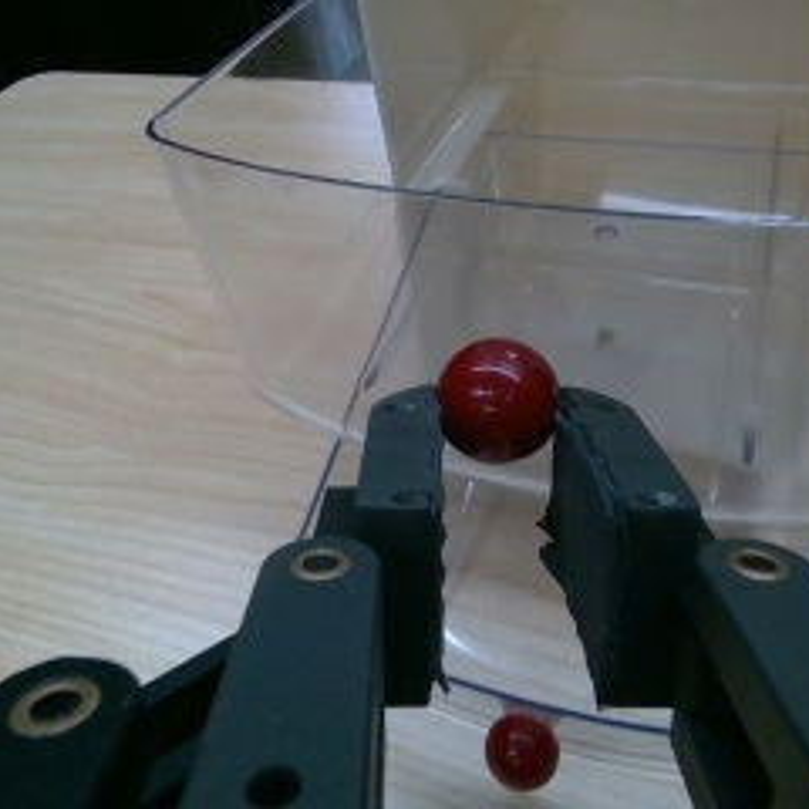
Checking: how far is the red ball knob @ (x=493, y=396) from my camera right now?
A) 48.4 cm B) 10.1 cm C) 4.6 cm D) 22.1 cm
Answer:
B
